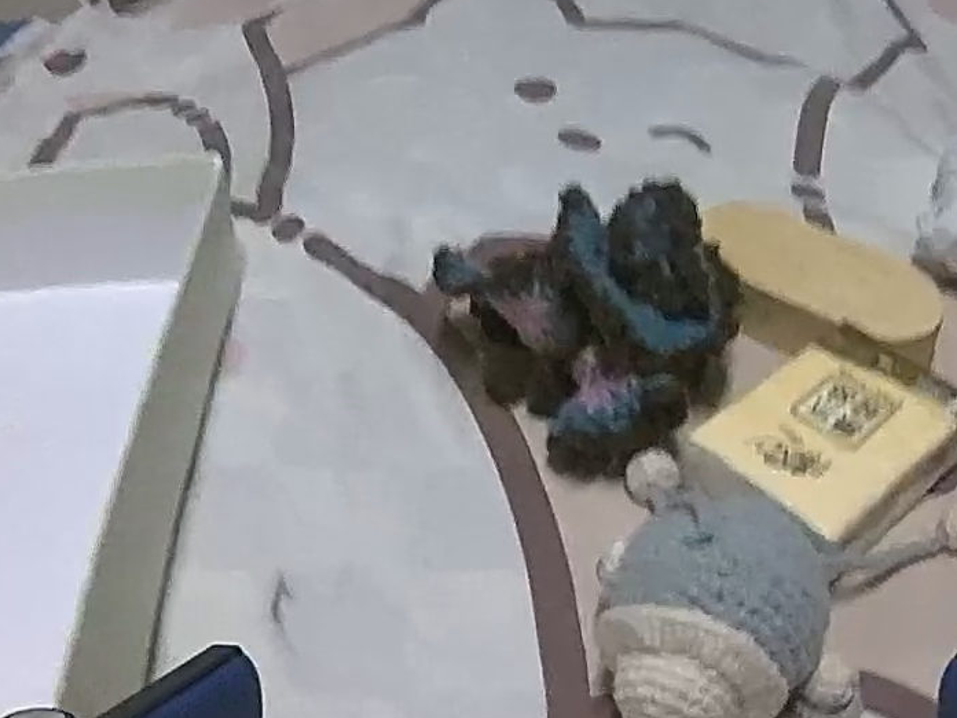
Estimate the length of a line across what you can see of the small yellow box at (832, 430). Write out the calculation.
Physical span ≈ 5.5 cm
Endpoints: (758, 384), (926, 489)
Span in pixels = √((926 − 758)² + (489 − 384)²) = 198 px
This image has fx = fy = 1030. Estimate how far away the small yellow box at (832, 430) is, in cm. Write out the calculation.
Depth = focal length × physical span ÷ span in pixels = 1030 × 5.5 ÷ 198 = 28.6 cm
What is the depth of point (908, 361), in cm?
31.5
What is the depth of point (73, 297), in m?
0.328
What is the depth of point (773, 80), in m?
0.456
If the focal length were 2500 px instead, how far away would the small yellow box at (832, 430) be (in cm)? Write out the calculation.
Depth = focal length × physical span ÷ span in pixels = 2500 × 5.5 ÷ 198 = 69.4 cm
